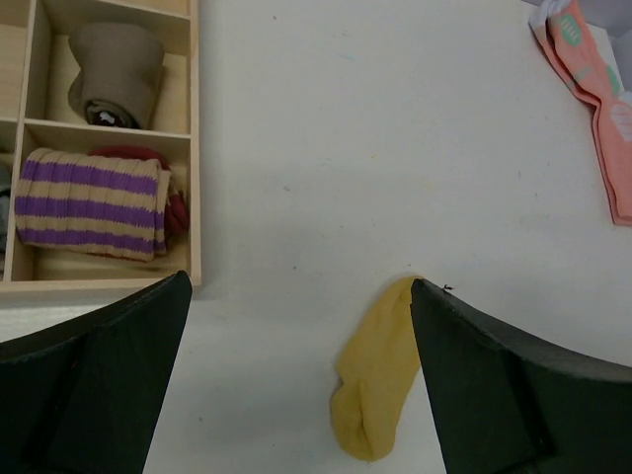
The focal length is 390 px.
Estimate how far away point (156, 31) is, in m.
0.32
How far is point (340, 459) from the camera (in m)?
0.32
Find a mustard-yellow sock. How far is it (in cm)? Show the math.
Position in the image: (378, 365)
Opposite edges: (348, 453), (408, 277)
Size in pixels = sqrt((408 - 348)^2 + (453 - 277)^2) = 186 px
Physical size ≈ 16.5 cm
Depth = focal length * physical size / size in pixels = 390 * 16.5 / 186 = 34.6 cm
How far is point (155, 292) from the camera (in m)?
0.12
